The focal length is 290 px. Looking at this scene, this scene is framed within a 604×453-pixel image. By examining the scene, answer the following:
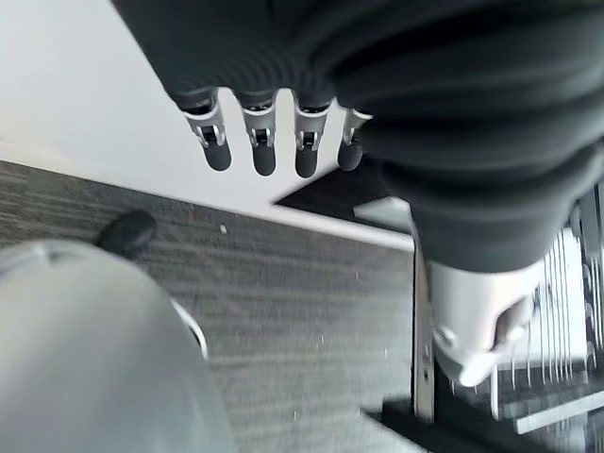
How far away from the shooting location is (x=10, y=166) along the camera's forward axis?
1.613 ft

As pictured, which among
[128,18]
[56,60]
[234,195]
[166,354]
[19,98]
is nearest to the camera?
[128,18]

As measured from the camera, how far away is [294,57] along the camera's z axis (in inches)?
2.34

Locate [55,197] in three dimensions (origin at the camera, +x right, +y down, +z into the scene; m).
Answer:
(-0.448, -0.078, 0.518)

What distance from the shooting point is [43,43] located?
0.221m

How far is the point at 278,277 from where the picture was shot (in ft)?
2.354

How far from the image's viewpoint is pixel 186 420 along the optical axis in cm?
17.1

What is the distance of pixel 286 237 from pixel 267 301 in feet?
0.539

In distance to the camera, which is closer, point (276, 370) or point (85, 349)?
point (85, 349)

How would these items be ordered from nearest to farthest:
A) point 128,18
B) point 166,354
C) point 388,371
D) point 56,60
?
point 128,18, point 166,354, point 56,60, point 388,371

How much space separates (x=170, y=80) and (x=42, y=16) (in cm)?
22.0

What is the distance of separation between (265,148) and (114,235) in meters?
0.504

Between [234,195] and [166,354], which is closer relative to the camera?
[166,354]

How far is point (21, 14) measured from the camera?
0.638 feet

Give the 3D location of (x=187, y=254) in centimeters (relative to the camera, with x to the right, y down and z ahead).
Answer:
(-25.4, 2.6, 61.7)

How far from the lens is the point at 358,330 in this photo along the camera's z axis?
82.8cm

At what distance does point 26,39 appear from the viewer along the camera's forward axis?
218 mm

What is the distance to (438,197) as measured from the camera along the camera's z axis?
0.206ft

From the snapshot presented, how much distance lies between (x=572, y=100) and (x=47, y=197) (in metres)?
0.686

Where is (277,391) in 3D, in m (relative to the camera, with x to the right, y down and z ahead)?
(-0.072, 0.354, 0.695)

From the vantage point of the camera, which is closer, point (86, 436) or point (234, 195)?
point (86, 436)

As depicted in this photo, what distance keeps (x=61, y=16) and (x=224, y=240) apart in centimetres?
48.5

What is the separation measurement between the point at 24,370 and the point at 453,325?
0.650 feet
